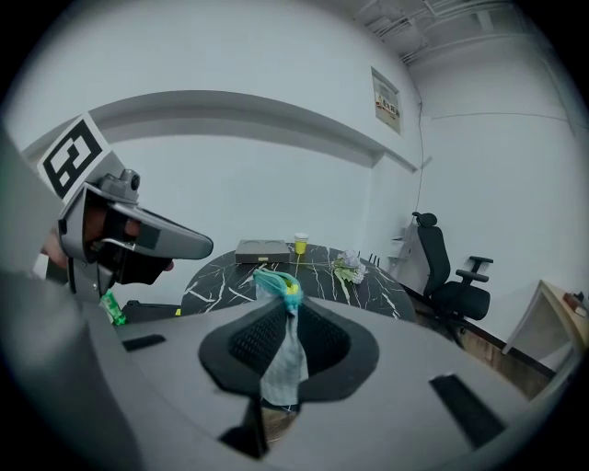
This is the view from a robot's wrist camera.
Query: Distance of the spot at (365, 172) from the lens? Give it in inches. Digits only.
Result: 40.7
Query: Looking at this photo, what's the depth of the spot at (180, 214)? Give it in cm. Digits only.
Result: 59.5
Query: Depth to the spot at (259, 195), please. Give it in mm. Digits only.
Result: 748
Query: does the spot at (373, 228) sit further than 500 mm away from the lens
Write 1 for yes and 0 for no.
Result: 1
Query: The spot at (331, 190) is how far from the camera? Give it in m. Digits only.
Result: 0.938
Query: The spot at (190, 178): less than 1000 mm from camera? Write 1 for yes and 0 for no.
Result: 1
